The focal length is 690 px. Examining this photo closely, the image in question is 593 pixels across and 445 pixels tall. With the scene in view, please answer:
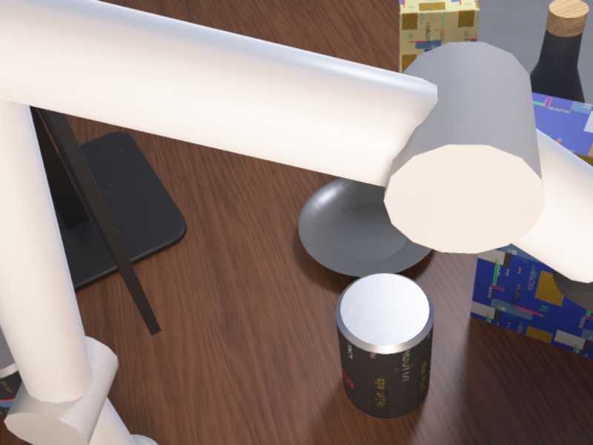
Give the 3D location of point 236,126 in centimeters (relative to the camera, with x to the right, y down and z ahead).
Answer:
(-2.0, -3.2, 22.7)

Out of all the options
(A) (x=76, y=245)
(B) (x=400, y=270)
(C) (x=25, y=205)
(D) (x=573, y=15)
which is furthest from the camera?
(A) (x=76, y=245)

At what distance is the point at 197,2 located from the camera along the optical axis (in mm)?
1085

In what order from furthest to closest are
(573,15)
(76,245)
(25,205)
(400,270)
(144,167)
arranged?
(144,167) → (76,245) → (400,270) → (573,15) → (25,205)

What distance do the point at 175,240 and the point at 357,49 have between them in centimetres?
40.1

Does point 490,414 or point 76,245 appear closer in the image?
point 490,414

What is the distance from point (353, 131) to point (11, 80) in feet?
0.370

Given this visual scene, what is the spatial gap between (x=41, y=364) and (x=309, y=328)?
1.022 ft

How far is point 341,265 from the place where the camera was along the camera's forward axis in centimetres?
67.0

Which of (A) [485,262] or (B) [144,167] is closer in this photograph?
(A) [485,262]

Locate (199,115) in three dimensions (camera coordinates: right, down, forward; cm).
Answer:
(-3.2, -3.5, 22.5)

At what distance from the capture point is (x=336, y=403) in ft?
1.927

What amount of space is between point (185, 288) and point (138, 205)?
13.2cm

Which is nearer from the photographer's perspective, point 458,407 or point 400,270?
point 458,407

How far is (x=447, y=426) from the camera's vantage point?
56.3 centimetres

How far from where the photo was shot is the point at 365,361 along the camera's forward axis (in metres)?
0.509

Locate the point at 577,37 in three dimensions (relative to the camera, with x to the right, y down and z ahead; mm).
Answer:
(227, -149, 552)

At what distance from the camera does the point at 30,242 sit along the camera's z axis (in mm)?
301

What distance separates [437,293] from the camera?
654 mm

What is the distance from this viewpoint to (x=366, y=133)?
225 mm

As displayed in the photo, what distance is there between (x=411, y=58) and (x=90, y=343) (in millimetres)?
403

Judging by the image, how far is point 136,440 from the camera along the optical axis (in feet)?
1.790

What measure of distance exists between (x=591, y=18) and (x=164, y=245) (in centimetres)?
239.3
